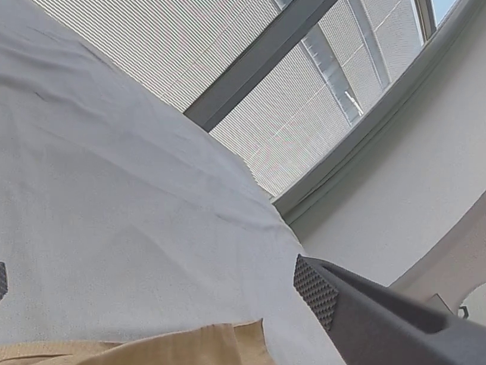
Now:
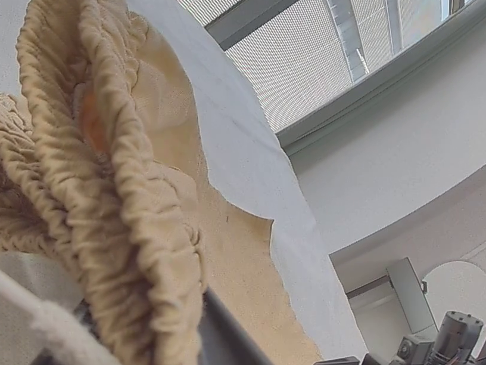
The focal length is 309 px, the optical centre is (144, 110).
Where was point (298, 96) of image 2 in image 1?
[297, 153]
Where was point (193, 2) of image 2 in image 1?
[175, 82]
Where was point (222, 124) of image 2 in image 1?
[206, 221]
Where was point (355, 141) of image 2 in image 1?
[364, 185]
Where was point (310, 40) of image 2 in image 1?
[298, 97]
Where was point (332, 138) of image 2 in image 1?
[340, 186]
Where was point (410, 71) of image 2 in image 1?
[405, 103]
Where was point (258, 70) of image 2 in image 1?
[251, 135]
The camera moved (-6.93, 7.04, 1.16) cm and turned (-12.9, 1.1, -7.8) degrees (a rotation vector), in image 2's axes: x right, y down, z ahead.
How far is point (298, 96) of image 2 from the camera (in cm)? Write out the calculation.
Match in image 1: (297, 153)
Lens distortion: too large to triangulate
Depth by eye: about 190.4 cm
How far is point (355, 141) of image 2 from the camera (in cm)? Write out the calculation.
Match in image 1: (364, 185)
Lens distortion: too large to triangulate
Depth by eye: about 180.8 cm
